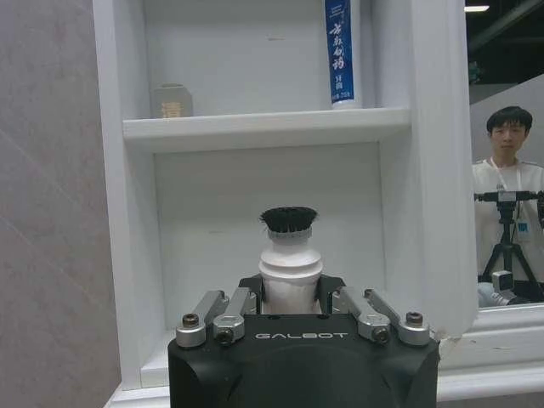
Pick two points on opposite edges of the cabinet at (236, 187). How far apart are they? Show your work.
Physical size ≈ 29.9 cm
Edge pixels: (107, 197), (470, 170)
Apparent size = √((470 - 107)² + (197 - 170)²) = 364 px
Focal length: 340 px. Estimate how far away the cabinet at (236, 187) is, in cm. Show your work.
Depth = focal length · physical size / apparent size = 340 · 29.9 / 364 = 27.9 cm
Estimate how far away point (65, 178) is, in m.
0.355
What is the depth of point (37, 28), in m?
0.353
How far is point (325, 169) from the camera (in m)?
0.388
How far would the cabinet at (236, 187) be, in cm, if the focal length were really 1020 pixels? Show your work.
Depth = focal length · physical size / apparent size = 1020 · 29.9 / 364 = 83.8 cm
